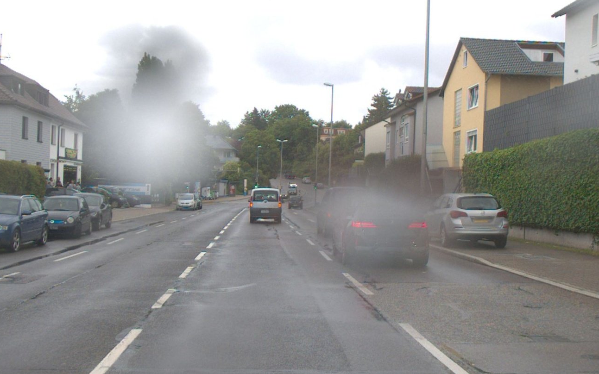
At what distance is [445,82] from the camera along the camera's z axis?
56027mm

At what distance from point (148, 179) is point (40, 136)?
1777cm

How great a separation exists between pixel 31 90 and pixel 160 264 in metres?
43.8

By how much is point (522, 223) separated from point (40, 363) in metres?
20.9

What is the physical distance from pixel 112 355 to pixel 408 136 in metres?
63.6

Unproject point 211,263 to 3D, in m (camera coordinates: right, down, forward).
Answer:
(-1.99, 1.66, 16.86)

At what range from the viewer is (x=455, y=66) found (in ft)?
178

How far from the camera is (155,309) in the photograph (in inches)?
398

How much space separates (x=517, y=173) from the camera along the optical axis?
25.3m

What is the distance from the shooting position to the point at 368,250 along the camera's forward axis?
15.7 metres

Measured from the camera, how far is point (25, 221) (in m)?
20.1

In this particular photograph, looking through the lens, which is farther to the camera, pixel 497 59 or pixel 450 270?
pixel 497 59

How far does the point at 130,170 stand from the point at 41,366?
67040 mm

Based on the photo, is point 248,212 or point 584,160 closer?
point 584,160

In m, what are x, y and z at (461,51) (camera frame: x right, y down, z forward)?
(11.28, -9.02, 52.67)

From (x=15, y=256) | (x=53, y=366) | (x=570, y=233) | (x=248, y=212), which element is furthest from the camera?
(x=248, y=212)

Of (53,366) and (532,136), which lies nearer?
(53,366)

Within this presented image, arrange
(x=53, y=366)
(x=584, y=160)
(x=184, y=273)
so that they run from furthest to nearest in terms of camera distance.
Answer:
(x=584, y=160) > (x=184, y=273) > (x=53, y=366)

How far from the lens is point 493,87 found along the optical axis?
46.9 metres

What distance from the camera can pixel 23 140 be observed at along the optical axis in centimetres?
4993

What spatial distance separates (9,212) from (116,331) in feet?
50.4

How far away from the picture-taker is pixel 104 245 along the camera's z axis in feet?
75.6

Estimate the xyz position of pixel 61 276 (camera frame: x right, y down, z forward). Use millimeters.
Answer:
(-4463, 1603, 13895)
